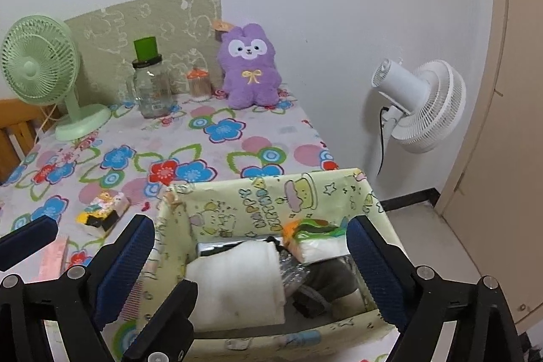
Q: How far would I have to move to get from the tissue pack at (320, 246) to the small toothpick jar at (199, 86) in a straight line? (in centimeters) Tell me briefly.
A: 51.7 cm
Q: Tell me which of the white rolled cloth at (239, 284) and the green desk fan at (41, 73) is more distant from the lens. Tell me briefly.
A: The green desk fan is further.
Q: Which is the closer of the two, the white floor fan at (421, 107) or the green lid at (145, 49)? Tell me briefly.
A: The green lid is closer to the camera.
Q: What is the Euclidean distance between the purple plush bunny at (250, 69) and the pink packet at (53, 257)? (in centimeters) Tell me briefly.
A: I get 52.6 cm.
